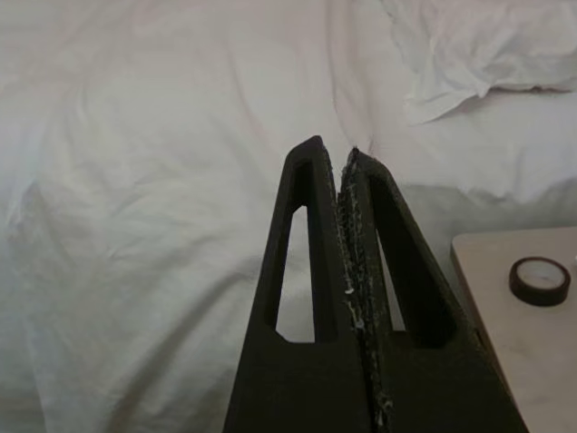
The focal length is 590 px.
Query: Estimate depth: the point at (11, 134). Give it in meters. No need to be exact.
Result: 0.73
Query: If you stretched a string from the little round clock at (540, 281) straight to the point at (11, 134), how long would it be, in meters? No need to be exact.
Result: 0.63
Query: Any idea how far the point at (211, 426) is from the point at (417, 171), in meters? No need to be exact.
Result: 0.38
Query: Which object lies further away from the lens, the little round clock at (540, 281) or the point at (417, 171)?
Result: point at (417, 171)
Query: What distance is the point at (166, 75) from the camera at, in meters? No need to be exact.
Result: 0.71
